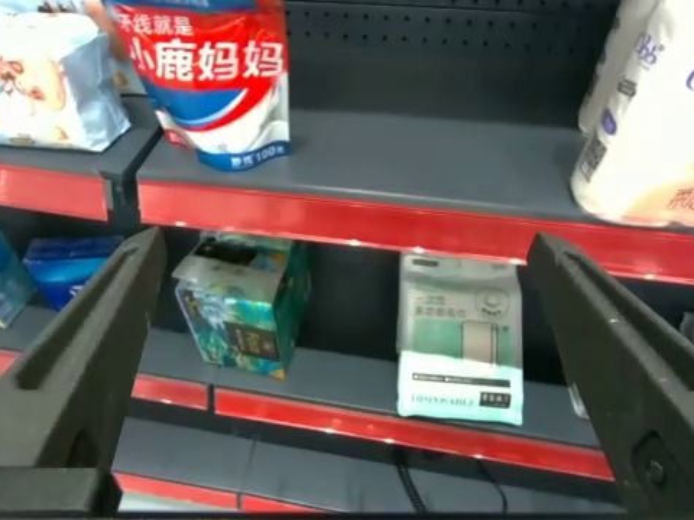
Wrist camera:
The 3D distance between the spot at column 402, row 379 and the spot at column 81, row 101 comes to 50.9 centimeters.
The 3D distance between the spot at column 441, row 273 and the spot at column 353, row 473 comes to 49.0 centimeters.
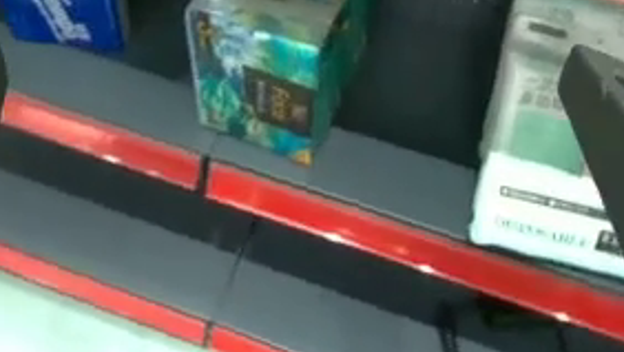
The 3D distance between the spot at column 277, row 257 and the spot at column 494, row 322 comes to 31.2 centimeters.
The 3D distance between the spot at column 147, row 346 and the spot at column 80, row 220 comes to 25.4 centimeters.
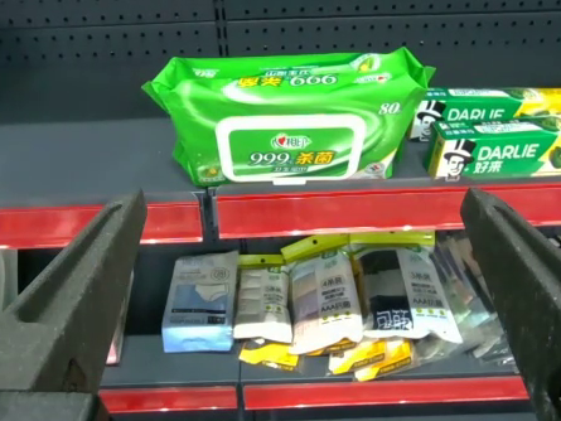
The 3D distance between the spot at column 314, row 320 and the spot at column 214, row 67 comes to 48.7 centimeters.
The 3D distance between the spot at column 114, row 38 and the spot at column 507, row 85 comes to 52.0 centimeters.
